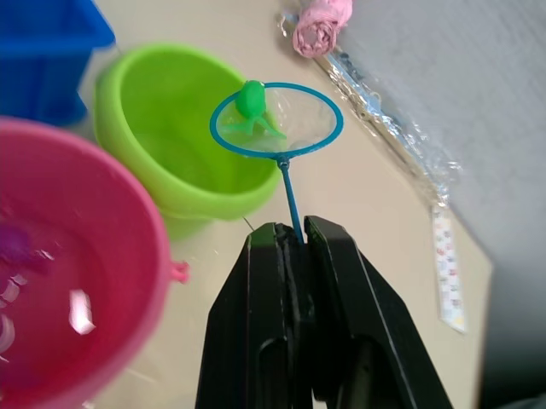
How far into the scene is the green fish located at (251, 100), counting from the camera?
18.7cm
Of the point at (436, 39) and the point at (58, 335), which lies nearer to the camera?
The point at (58, 335)
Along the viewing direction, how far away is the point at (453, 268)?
49.4cm
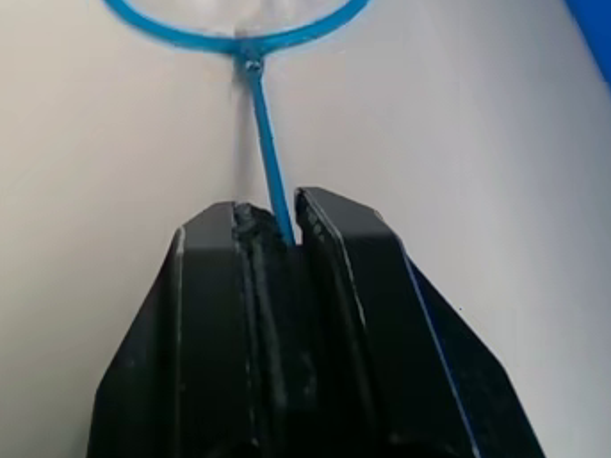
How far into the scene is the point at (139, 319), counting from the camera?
6.8cm
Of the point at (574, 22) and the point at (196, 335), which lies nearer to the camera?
The point at (196, 335)
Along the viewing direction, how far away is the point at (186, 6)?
15.8cm
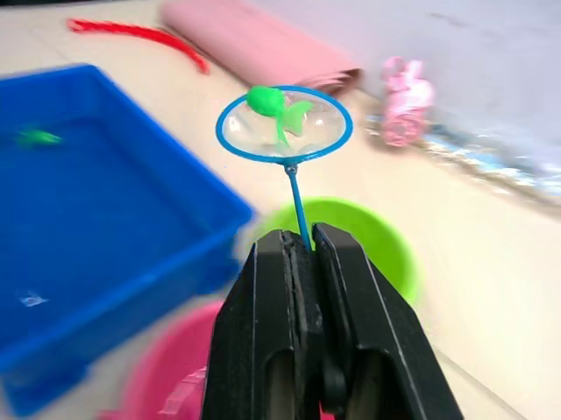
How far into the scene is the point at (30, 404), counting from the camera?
21.1cm
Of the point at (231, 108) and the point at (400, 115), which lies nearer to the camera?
The point at (231, 108)
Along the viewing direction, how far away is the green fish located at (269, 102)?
18.3cm
